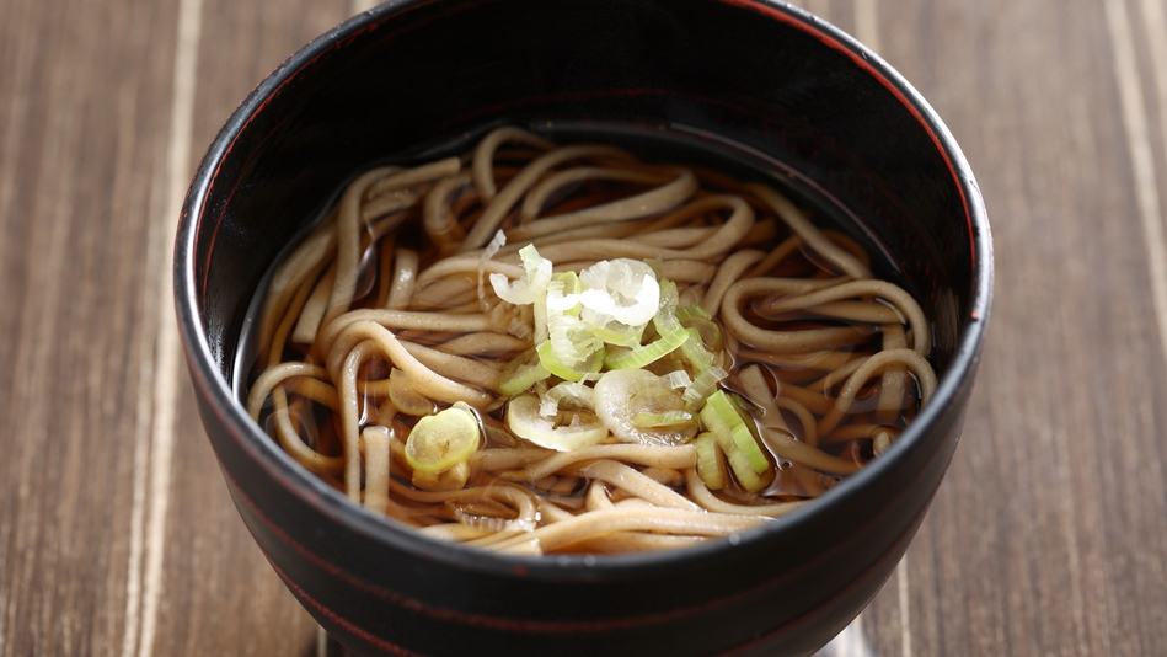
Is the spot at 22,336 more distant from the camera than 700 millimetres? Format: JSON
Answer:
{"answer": false}
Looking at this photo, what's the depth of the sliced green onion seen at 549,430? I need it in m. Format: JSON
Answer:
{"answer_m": 0.273}
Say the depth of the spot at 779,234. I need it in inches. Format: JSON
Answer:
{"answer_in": 12.0}
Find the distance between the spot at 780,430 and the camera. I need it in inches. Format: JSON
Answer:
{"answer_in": 10.9}
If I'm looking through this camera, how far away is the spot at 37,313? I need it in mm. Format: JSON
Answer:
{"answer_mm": 369}
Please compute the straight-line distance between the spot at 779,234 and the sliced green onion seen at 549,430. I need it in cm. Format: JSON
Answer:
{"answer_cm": 6.0}
